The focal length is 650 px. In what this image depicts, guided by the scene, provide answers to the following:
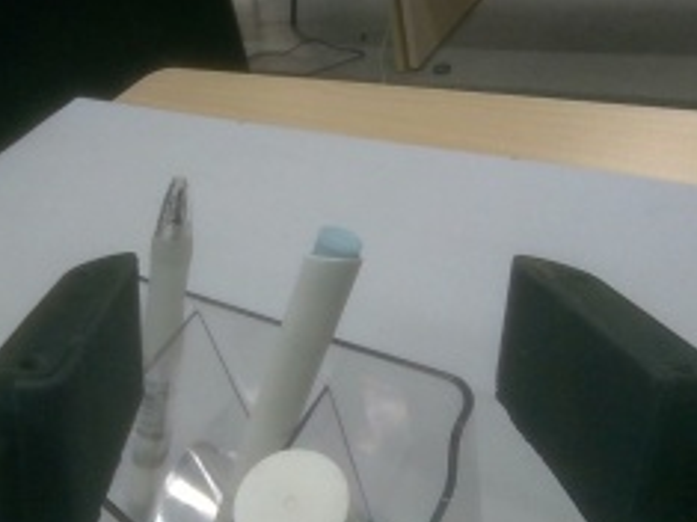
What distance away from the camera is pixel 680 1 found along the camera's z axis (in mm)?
1978

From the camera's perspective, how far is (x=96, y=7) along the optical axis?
4.380 feet

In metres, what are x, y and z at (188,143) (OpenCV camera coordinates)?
(-0.118, -0.086, 0.462)

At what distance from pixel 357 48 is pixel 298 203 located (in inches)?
72.01

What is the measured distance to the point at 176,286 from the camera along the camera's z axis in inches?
6.94

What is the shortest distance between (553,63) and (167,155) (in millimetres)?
1616

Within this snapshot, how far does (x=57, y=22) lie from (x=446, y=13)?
1.175 metres

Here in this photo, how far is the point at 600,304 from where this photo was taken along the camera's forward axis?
0.088 meters

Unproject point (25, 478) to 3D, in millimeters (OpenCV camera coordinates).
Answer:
(-34, 23, 63)

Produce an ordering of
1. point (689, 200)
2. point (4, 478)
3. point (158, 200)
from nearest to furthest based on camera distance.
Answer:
point (4, 478) → point (689, 200) → point (158, 200)

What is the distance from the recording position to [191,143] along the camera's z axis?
0.461m

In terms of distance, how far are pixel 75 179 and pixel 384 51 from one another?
1.722m

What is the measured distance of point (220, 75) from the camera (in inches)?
23.03

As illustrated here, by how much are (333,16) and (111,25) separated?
112.2 centimetres

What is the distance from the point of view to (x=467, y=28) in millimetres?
2095

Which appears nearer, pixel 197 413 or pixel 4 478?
pixel 4 478

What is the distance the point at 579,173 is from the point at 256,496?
10.80 inches

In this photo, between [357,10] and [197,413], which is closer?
[197,413]

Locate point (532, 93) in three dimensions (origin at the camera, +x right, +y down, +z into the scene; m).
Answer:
(0.470, -0.436, 1.746)

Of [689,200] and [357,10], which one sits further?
[357,10]

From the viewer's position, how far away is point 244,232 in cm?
37.1

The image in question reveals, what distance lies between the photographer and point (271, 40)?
228.6 centimetres

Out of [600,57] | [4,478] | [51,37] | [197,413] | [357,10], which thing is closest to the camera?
[4,478]
